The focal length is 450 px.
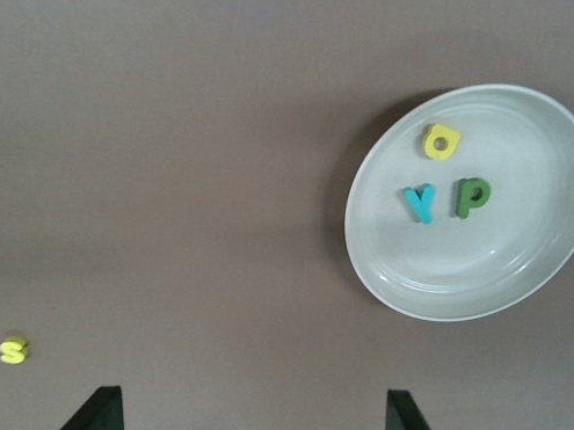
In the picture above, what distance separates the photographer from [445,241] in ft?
1.25

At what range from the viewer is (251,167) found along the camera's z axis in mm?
352

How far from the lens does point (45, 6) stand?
0.30 meters

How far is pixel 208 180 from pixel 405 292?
0.19m

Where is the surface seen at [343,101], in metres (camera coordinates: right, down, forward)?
(0.042, -0.084, 0.336)

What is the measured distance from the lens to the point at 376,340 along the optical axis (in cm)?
42.1

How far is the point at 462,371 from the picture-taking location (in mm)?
441

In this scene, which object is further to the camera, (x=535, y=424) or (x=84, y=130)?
(x=535, y=424)

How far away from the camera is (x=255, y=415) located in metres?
0.45

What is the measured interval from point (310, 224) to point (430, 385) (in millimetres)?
221

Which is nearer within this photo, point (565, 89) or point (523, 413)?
point (565, 89)

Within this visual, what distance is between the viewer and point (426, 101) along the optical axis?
1.110ft

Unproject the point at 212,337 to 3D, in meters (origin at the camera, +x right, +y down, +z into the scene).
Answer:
(-0.069, 0.114, 0.412)

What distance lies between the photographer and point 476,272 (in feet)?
1.29

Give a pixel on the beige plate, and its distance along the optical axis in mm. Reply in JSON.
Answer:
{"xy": [547, 275], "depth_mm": 373}

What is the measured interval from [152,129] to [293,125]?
0.346 ft

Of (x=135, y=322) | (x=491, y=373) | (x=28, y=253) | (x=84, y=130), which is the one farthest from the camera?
(x=491, y=373)

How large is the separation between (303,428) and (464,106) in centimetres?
35.0
